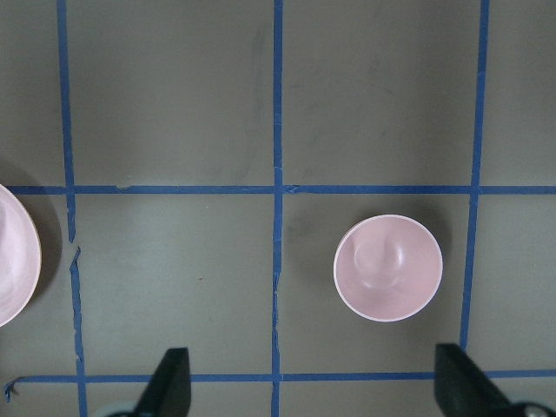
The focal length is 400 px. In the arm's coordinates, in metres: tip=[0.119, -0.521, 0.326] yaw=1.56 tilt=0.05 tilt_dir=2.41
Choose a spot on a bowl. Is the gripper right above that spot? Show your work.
Bowl: pixel (388, 256)
Spot straight below the gripper: (283, 239)
Gap right in the image: about 0.127 m
Gap up in the image: about -0.025 m
Image right, in the arm's axes = (cos(yaw), sin(yaw)) = (cos(1.56), sin(1.56)) = (0.011, 1.000)
Image up, in the arm's axes = (-sin(yaw), cos(yaw)) = (-1.000, 0.011)
Move = gap right * image right + gap up * image up = 0.127 * (0.011, 1.000) + (-0.025) * (-1.000, 0.011) = (0.026, 0.127) m
New position = tip + move = (0.119, -0.521) + (0.026, 0.127) = (0.145, -0.394) m
Distance to move = sqrt(0.026^2 + 0.127^2) = 0.130 m
Lined up (within 0.02 m)? 0.130 >= 0.02, so no
